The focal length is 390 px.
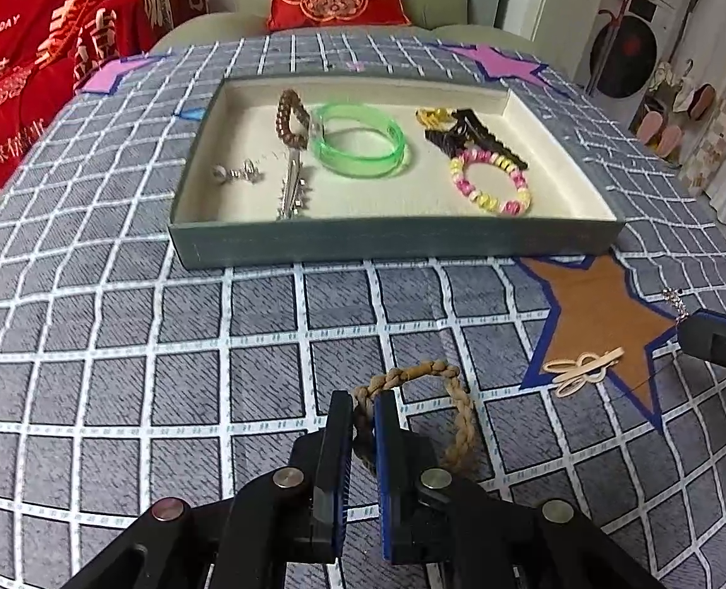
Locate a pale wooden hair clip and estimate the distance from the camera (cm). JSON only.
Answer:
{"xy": [584, 369], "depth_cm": 18.7}

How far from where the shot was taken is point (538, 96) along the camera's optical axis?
1.444 ft

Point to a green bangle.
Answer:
[360, 149]

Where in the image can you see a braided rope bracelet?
(455, 395)

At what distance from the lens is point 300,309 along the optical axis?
0.197m

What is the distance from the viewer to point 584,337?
0.203m

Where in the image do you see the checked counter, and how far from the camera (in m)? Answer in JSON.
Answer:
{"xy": [108, 350], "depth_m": 0.170}

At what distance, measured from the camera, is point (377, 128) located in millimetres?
296

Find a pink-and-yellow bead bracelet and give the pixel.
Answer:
[493,183]

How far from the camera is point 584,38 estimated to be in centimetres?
104.3

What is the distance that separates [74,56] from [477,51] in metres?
0.969

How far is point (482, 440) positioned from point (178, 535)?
14.1cm

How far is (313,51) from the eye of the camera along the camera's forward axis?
447 mm

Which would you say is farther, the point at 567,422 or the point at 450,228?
the point at 450,228

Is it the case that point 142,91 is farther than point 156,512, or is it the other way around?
point 142,91

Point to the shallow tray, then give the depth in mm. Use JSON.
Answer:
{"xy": [398, 243], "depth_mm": 211}

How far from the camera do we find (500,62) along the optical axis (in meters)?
0.515

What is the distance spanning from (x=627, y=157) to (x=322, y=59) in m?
0.395

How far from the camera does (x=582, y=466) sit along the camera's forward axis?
156 mm

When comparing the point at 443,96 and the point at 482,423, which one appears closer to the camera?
the point at 482,423

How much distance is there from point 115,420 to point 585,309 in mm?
268

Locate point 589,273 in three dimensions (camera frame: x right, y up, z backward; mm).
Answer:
(155, 15, -234)

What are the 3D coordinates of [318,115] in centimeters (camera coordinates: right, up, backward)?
(-3.3, 13.5, -27.0)
